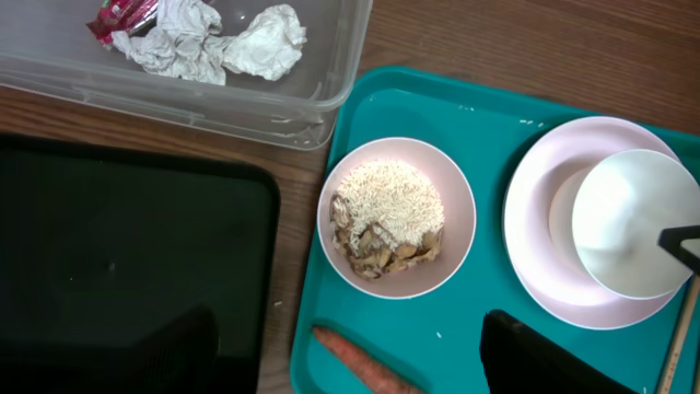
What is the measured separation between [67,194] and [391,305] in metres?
0.280

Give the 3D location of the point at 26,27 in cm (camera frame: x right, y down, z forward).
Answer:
(-26.1, -13.7, 28.3)

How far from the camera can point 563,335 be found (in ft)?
1.068

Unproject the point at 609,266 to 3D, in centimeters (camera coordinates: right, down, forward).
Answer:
(23.4, 6.2, 31.9)

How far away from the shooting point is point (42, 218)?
0.915ft

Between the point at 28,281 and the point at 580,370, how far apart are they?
0.366 m

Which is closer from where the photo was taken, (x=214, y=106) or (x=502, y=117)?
(x=214, y=106)

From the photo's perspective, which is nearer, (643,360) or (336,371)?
(336,371)

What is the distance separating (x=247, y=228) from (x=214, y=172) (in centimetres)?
5.3

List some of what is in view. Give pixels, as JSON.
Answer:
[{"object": "red wrapper", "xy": [120, 12]}]

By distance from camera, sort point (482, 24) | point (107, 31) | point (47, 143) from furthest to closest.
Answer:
1. point (482, 24)
2. point (47, 143)
3. point (107, 31)

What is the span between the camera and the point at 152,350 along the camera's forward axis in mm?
67

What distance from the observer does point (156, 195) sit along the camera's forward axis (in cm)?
28.8

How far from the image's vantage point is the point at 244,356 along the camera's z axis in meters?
0.294

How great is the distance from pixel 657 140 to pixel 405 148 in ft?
0.777

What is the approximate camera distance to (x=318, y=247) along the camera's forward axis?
298 millimetres

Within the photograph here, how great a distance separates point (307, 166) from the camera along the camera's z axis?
30.6 centimetres

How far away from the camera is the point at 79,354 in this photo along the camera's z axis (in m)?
0.280
